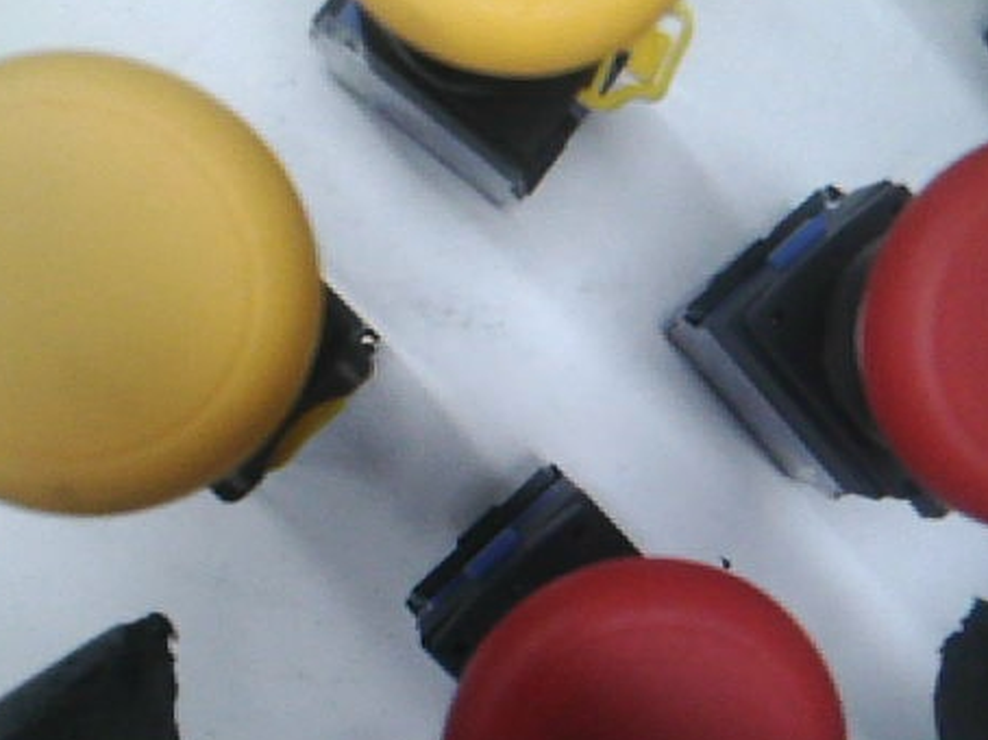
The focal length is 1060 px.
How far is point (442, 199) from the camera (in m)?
0.165
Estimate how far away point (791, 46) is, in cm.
17.0
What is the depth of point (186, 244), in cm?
8.7
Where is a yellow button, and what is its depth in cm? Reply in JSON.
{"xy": [96, 284], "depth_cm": 8.7}
